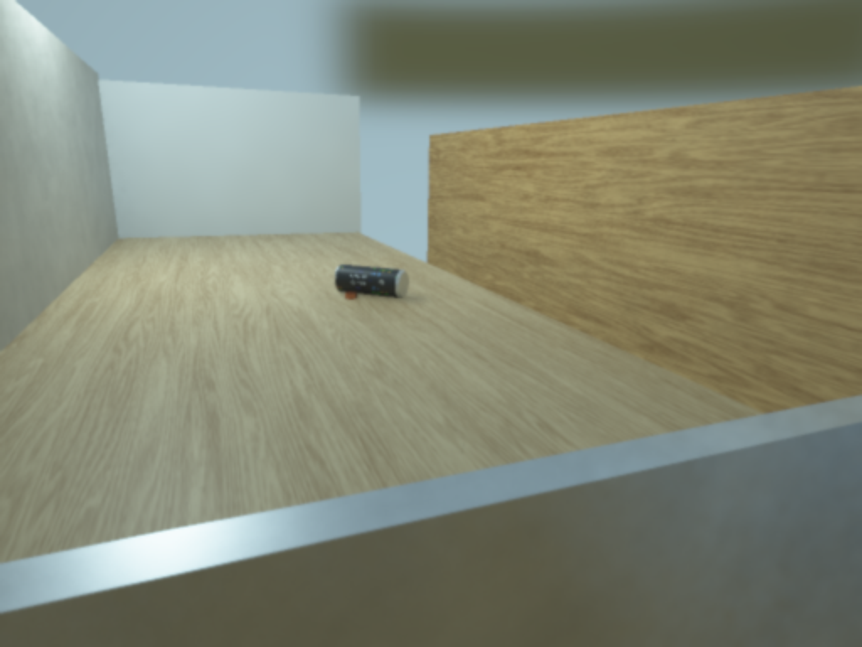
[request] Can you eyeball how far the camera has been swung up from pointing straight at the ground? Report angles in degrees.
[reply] 74 degrees
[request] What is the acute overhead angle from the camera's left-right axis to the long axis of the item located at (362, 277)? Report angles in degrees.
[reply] 21 degrees
